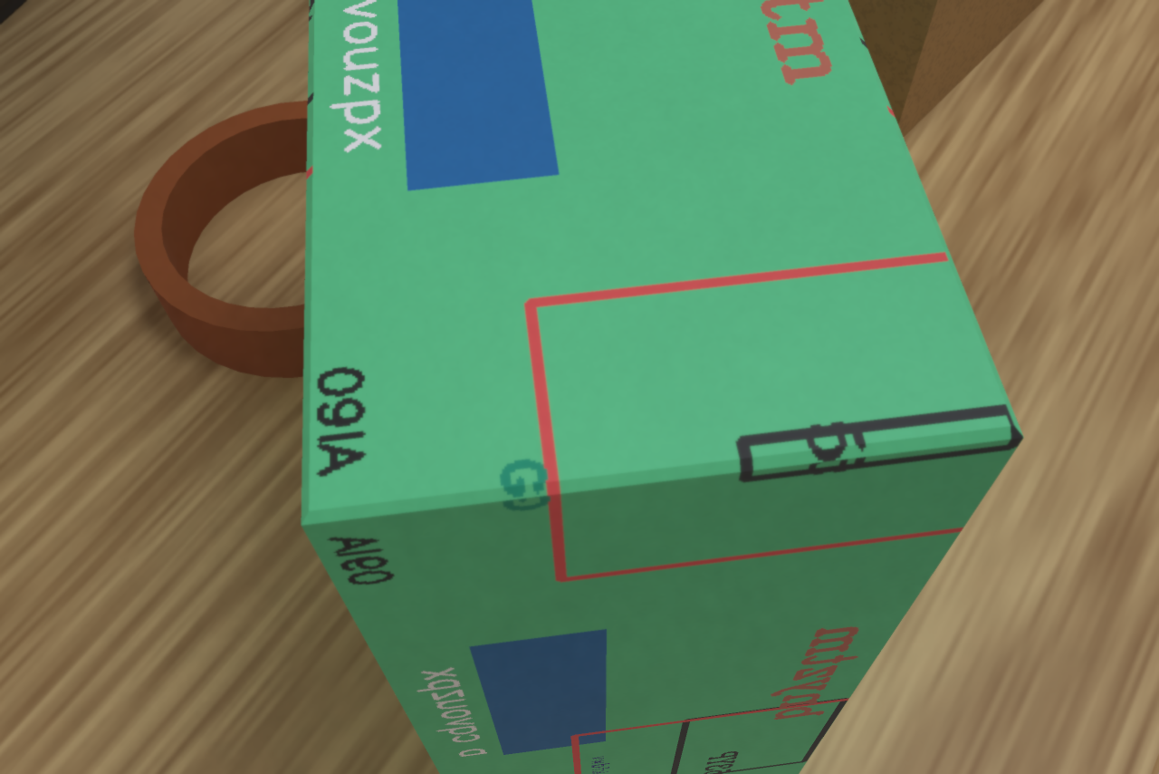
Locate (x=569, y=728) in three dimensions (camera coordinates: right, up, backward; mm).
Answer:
(-1, -47, -147)

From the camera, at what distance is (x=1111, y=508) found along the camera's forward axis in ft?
0.958

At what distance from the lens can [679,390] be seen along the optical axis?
92 millimetres

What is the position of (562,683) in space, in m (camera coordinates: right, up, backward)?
(-0.002, -0.036, -0.130)

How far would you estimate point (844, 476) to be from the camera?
0.091 metres

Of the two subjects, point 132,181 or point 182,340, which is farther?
point 132,181

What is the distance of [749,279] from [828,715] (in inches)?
3.46

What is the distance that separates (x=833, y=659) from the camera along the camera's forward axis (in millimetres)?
136

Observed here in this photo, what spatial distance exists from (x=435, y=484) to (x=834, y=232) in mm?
44

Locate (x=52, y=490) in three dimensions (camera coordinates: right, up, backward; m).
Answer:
(-0.148, -0.029, -0.301)

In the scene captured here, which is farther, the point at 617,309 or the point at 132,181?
the point at 132,181

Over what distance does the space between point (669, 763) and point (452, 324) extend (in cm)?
10.5

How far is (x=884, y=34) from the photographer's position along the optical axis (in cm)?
33.5

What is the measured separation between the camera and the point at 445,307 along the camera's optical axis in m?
0.097

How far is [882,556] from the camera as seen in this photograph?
0.108m

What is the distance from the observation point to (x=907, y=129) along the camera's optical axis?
0.366 meters

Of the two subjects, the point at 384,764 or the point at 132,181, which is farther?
the point at 132,181

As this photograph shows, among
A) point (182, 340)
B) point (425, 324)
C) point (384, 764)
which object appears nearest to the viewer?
point (425, 324)

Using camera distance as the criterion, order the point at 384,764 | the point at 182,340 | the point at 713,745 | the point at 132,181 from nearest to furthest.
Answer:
the point at 713,745
the point at 384,764
the point at 182,340
the point at 132,181

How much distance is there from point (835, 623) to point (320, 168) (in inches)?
2.99

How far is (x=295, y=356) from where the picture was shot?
1.020ft

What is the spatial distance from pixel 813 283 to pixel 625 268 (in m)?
0.017

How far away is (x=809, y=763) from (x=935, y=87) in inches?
9.00
